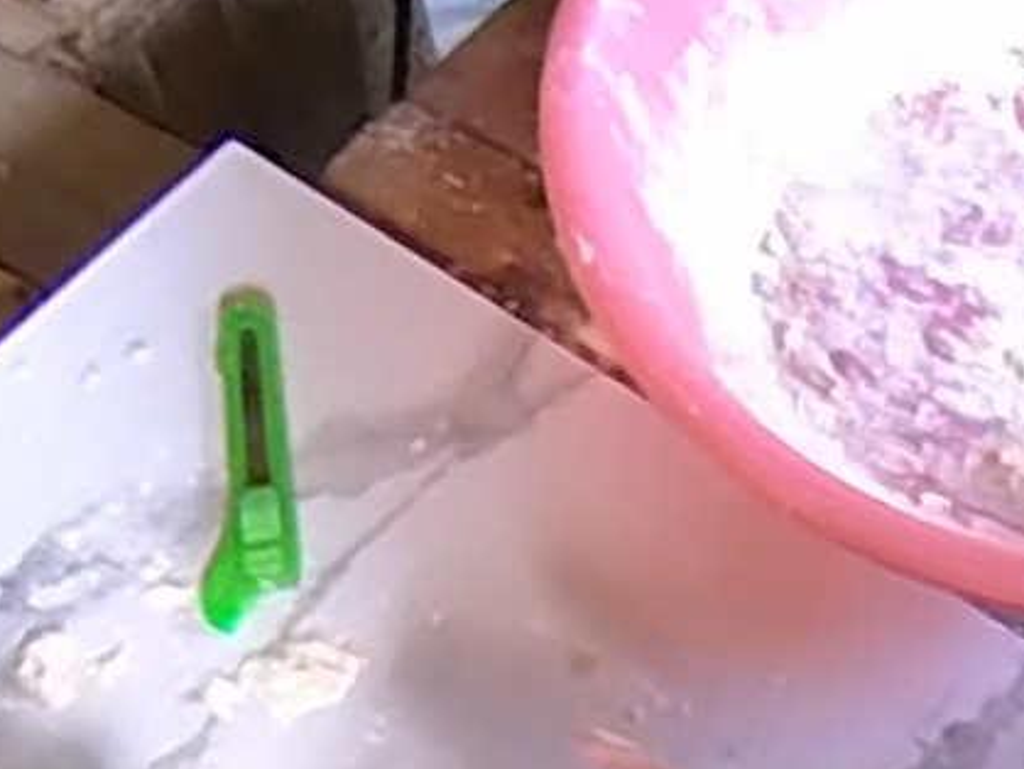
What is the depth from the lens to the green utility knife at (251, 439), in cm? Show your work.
Opposite edges: (256, 286), (231, 634)
True span across the line of sight ≈ 13.7 cm
Apparent span = √((256 − 231)² + (634 − 286)²) = 349 px
Focal length ≈ 1730 px
Distance = focal length × true span / apparent span = 1730 × 13.7 / 349 = 67.9 cm
